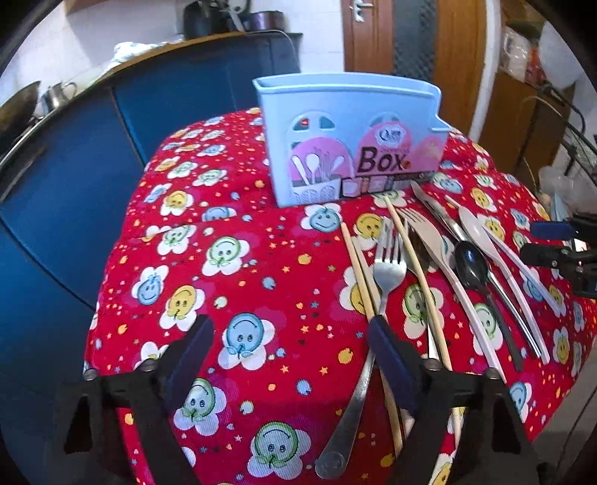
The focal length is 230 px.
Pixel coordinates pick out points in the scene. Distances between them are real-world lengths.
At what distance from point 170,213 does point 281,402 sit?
213 mm

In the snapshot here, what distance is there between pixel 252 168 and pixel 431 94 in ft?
0.678

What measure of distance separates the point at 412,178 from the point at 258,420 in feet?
0.818

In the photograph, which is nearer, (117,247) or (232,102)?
(117,247)

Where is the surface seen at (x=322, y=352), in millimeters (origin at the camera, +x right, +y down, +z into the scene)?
(18, 58, 130)

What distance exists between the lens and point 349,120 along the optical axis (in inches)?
5.83

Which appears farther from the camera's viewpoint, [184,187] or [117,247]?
[184,187]

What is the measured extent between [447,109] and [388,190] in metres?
1.419

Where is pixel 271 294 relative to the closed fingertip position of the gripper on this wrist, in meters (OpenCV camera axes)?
(-0.015, -0.008, 0.024)

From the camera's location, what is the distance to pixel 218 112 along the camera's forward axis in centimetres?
69.0

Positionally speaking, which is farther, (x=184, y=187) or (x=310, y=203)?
(x=184, y=187)

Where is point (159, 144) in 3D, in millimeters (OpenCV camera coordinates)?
(-380, -313, 517)

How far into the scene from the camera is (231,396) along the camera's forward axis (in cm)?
11.7

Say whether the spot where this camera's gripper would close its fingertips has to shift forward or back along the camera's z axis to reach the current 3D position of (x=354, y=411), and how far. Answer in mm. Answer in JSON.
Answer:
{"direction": "back", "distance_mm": 26}

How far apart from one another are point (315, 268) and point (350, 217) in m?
0.060

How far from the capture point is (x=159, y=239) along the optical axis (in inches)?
7.64

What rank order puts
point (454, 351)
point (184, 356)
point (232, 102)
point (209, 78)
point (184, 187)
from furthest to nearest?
point (232, 102) > point (209, 78) > point (184, 187) > point (454, 351) > point (184, 356)

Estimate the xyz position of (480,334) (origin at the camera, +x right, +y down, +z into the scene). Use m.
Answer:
(0.127, 0.053, 0.112)

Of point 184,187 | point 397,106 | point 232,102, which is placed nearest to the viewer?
point 397,106

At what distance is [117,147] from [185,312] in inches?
20.72

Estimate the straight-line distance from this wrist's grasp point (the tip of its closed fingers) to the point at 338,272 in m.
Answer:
0.049

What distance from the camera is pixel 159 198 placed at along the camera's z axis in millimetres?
239

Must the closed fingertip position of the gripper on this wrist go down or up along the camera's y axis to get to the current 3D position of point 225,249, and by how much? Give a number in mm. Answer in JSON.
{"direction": "up", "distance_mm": 40}

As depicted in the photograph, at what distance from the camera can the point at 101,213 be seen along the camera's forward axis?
411 millimetres

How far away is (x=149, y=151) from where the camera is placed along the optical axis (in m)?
0.492

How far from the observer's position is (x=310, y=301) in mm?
150

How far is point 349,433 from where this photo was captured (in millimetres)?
96
